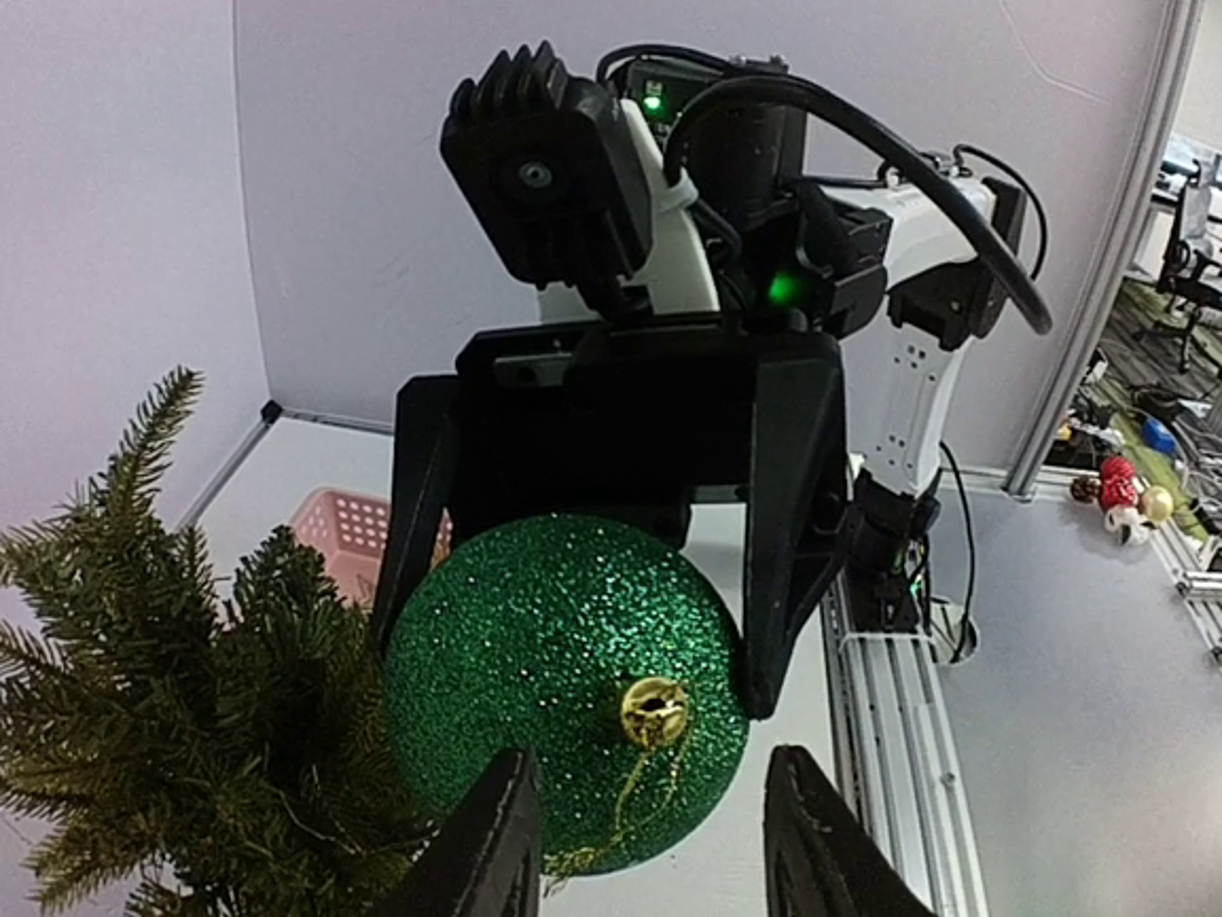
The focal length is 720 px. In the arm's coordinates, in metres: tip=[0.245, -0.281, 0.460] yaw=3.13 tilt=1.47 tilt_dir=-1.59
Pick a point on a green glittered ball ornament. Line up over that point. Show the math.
Green glittered ball ornament: pixel (555, 676)
Going straight down, the gripper lands at: (643, 841)
Offset right in the picture ≈ -0.016 m
Offset up in the picture ≈ 0.018 m
Picture right, in the arm's axes = (cos(yaw), sin(yaw)) = (cos(3.13), sin(3.13)) = (-1.000, 0.012)
Picture up, in the arm's axes = (-sin(yaw), cos(yaw)) = (-0.012, -1.000)
Move = offset right × picture right + offset up × picture up = -0.016 × (-1.000, 0.012) + 0.018 × (-0.012, -1.000) = (0.016, -0.018) m
New position = tip + move = (0.245, -0.281) + (0.016, -0.018) = (0.261, -0.299) m
Length of the move = √(0.016² + (-0.018)²) = 0.024 m
Lined up before moving (within 0.02 m)? 0.024 ≥ 0.02, so no
